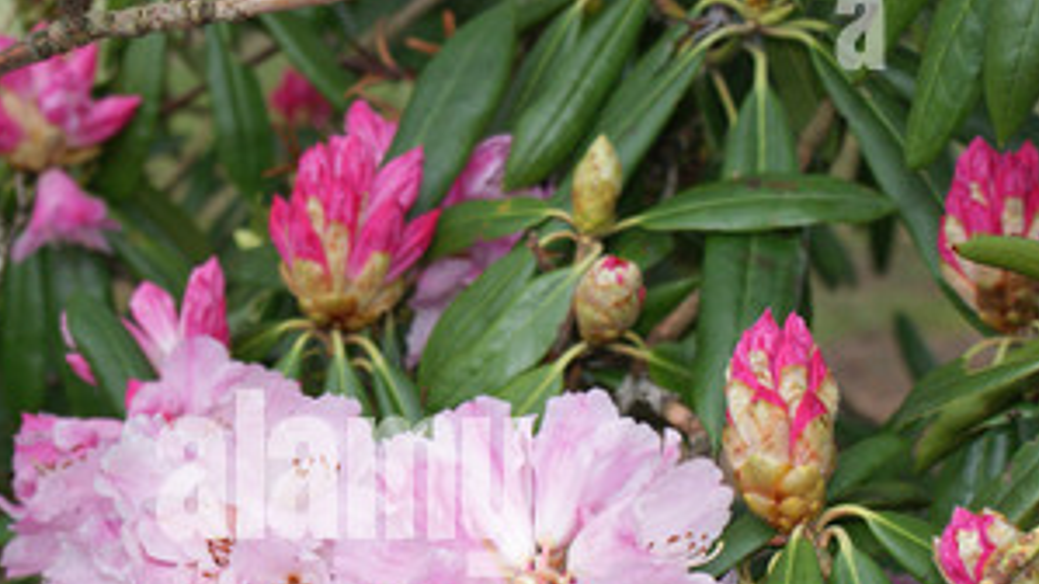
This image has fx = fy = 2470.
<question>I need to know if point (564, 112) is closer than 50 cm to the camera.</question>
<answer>No</answer>
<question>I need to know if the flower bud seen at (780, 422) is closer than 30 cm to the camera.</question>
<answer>No</answer>
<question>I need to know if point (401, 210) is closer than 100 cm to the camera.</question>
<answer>Yes</answer>
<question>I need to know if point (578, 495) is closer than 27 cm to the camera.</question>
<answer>No</answer>
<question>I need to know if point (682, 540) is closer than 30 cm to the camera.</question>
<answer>No</answer>
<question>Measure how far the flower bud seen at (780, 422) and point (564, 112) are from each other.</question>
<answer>0.151 m</answer>
